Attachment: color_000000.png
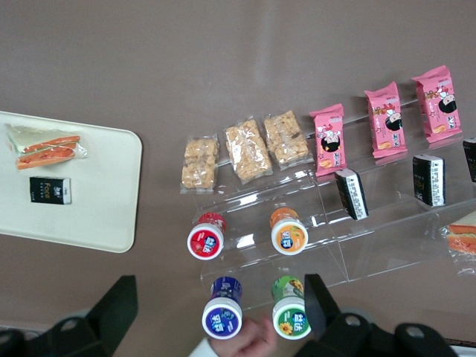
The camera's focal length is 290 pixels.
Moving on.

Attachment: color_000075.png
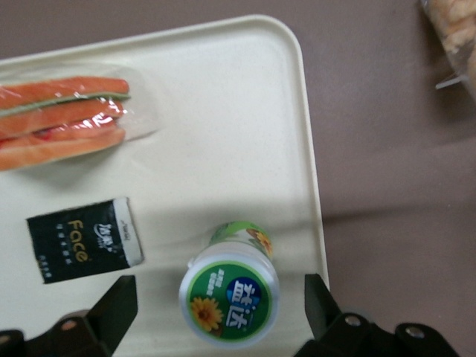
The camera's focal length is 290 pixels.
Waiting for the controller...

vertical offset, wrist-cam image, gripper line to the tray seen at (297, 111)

Just 9.6 centimeters up.

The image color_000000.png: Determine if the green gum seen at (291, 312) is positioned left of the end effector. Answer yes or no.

No.

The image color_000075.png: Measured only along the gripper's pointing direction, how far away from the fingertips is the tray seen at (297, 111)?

Roughly 7.8 centimeters ahead of the tips.

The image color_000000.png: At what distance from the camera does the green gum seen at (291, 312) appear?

Around 38.2 centimeters.

